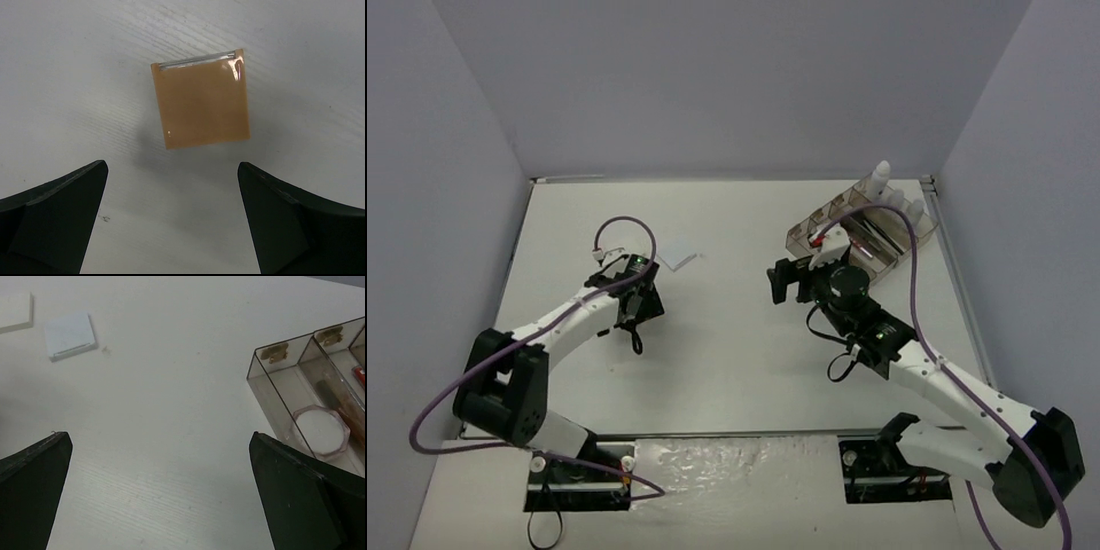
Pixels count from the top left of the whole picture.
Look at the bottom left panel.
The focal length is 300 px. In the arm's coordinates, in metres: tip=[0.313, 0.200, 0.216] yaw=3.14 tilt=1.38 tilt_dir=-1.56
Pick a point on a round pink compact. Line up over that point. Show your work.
Round pink compact: at (321, 431)
Spot straight below the gripper: (175, 512)
Offset right in the picture ≈ 0.171 m
Offset up in the picture ≈ 0.080 m
Picture right, in the arm's axes = (cos(yaw), sin(yaw)) = (cos(3.14), sin(3.14)) = (-1.000, 0.002)
Picture up, in the arm's axes = (-sin(yaw), cos(yaw)) = (-0.002, -1.000)
Move = offset right × picture right + offset up × picture up = 0.171 × (-1.000, 0.002) + 0.080 × (-0.002, -1.000) = (-0.171, -0.080) m
Target = tip + move = (0.313, 0.200) + (-0.171, -0.080) = (0.142, 0.120) m
Length of the move = √((-0.171)² + (-0.080)²) = 0.189 m
Already lined up (within 0.02 m)? 0.189 ≥ 0.02, so no
